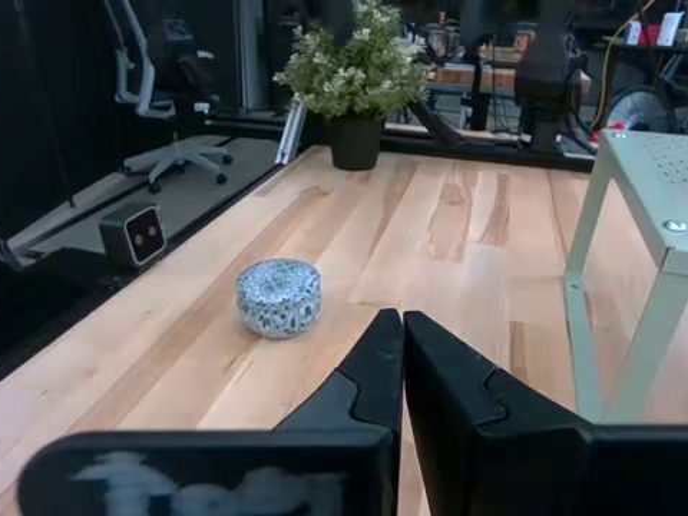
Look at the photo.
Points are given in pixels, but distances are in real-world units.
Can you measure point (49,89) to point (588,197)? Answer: about 296.0 centimeters
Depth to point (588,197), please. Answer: about 38.6 centimeters
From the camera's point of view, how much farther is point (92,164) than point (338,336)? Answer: about 264.1 centimeters
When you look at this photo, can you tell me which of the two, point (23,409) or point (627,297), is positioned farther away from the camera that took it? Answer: point (627,297)
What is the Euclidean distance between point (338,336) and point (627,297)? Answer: about 25.6 centimeters
